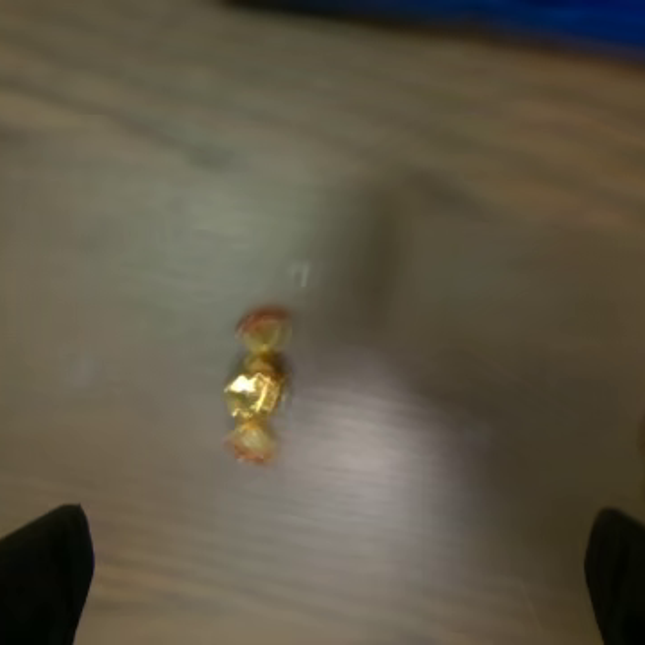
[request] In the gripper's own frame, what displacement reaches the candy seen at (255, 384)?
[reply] 3.7 centimetres left; 5.2 centimetres down; 11.4 centimetres forward.
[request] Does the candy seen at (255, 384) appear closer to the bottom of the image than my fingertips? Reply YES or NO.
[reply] NO.
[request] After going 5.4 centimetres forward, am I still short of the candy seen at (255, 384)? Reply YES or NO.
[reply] YES.
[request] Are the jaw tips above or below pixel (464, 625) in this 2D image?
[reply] Above.
